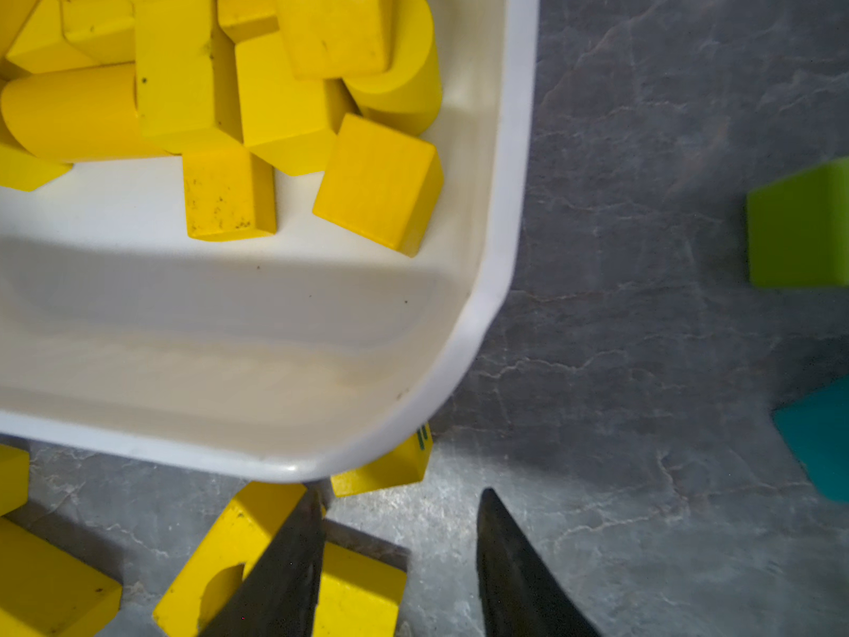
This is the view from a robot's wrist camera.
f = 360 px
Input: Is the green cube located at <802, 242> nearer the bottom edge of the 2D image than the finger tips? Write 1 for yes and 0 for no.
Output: 0.
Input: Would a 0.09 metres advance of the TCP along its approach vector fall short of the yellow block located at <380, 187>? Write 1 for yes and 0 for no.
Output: 0
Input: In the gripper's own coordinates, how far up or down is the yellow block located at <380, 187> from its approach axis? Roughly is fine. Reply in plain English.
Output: The gripper should go 0.07 metres up.
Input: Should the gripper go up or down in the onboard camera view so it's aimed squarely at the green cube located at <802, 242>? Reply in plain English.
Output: Up, in the image.
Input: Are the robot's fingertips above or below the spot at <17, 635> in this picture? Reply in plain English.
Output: The robot's fingertips appear above the spot at <17, 635> in the picture.
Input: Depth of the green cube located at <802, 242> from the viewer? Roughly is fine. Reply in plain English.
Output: Around 0.09 metres.
